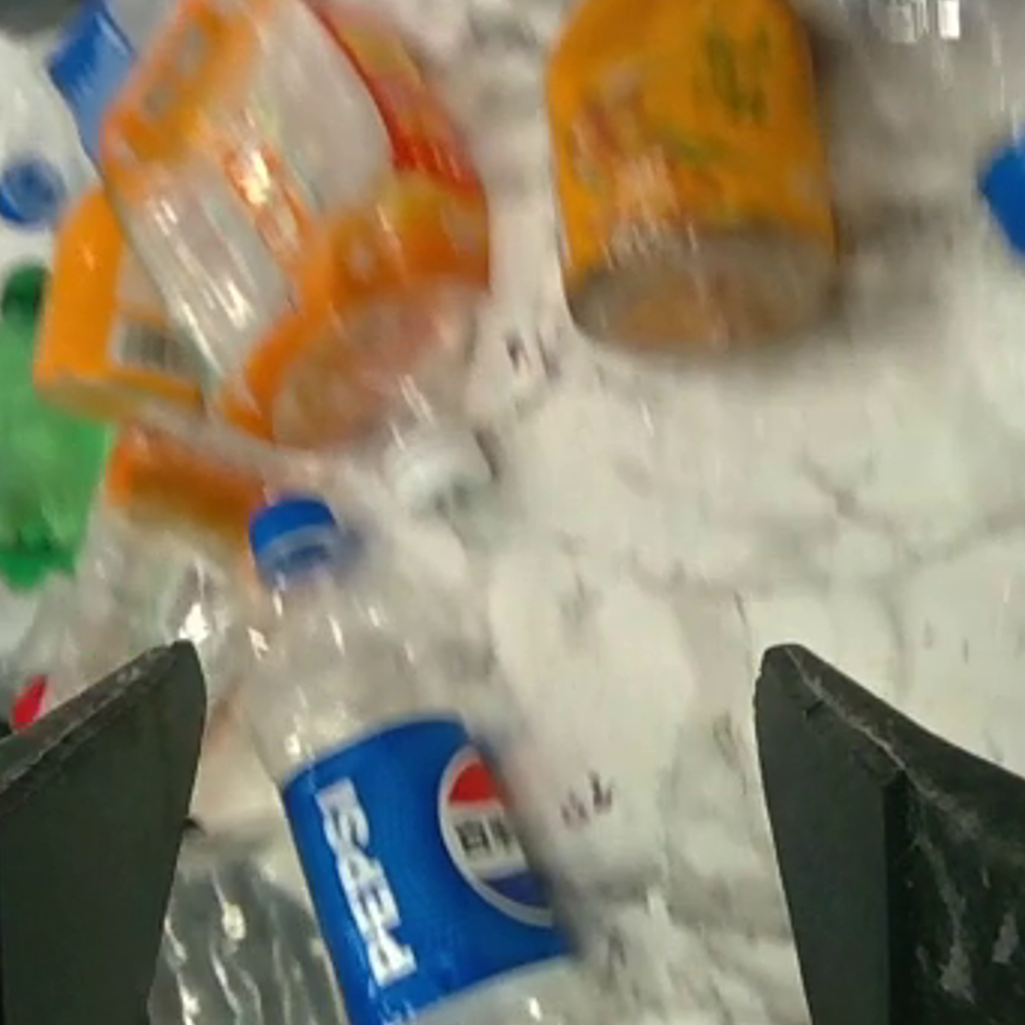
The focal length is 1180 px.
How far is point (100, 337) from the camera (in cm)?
43.0
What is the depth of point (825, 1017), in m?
0.116
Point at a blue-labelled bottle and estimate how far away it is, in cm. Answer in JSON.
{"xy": [370, 699], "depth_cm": 40.1}
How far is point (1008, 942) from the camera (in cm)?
7.1
